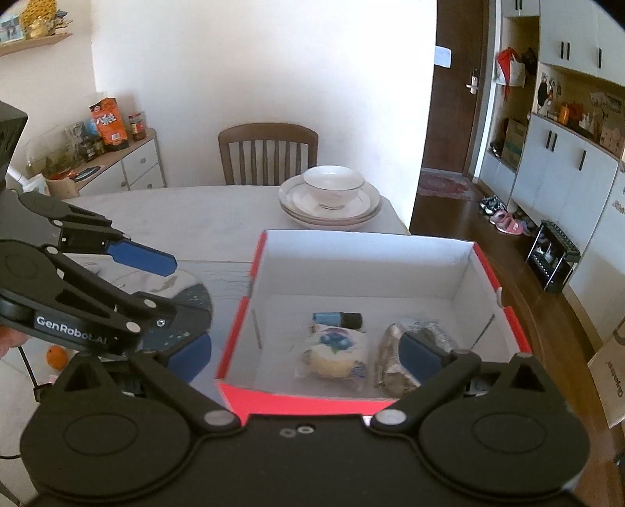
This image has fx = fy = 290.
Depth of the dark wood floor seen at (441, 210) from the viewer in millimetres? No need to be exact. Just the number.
2182
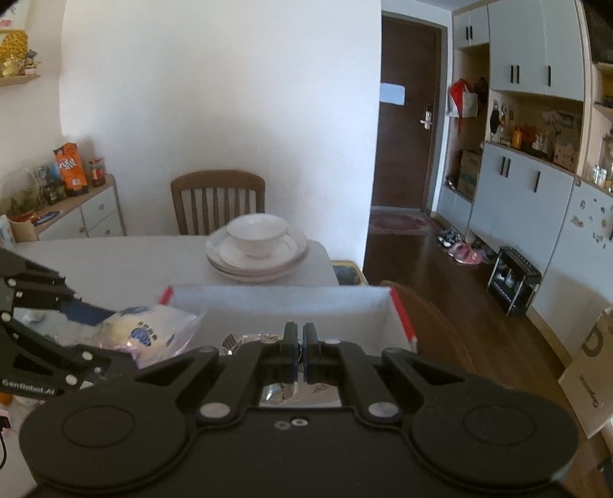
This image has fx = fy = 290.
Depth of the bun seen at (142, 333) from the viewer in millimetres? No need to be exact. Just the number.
164
